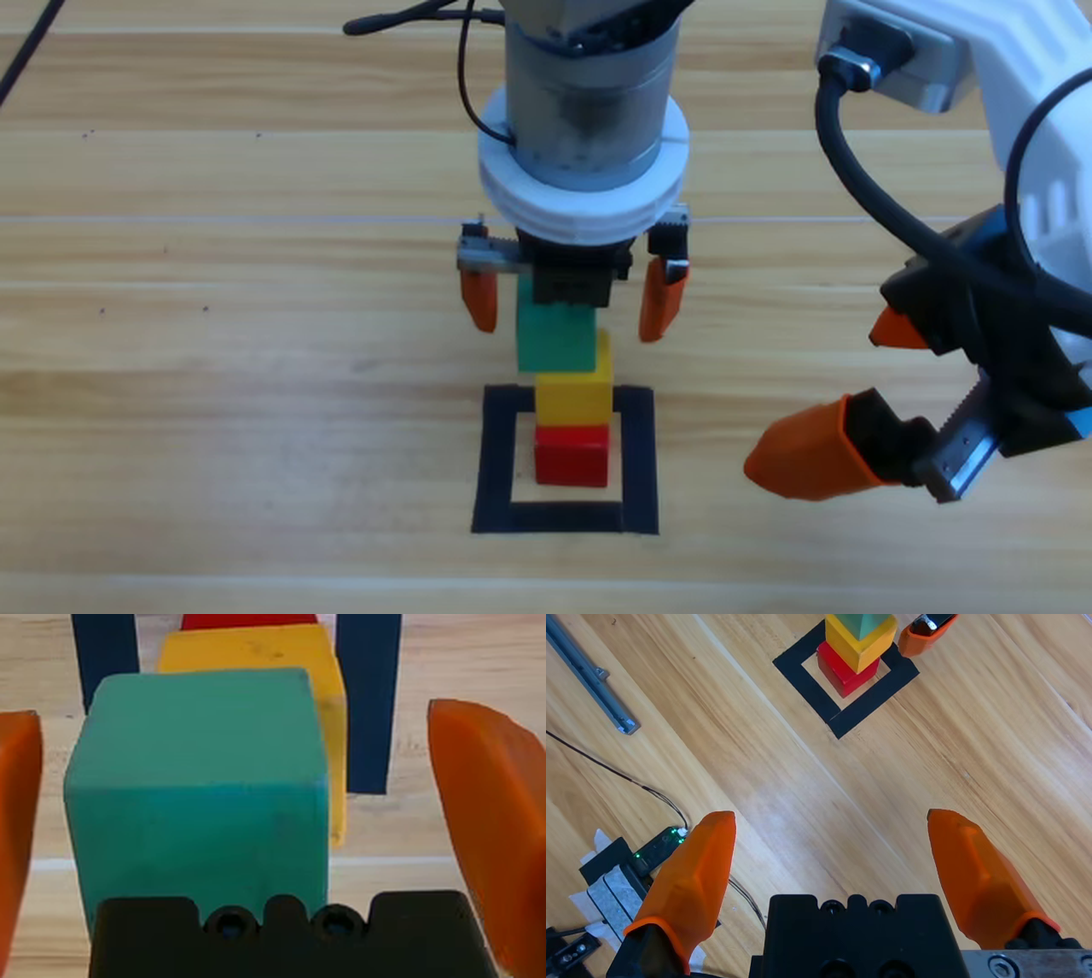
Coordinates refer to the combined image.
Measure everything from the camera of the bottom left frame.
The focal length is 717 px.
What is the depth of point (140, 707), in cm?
12.9
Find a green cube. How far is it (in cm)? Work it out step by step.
Position in the image: (196, 792)
Edges: (66, 811), (326, 778)
Apparent span = sqrt((326 - 66)^2 + (811 - 778)^2) = 262 px
Physical span: about 4.1 cm
Depth = focal length * physical span / apparent span = 717 * 4.1 / 262 = 11.2 cm
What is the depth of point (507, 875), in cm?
11.1
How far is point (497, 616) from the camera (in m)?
0.216
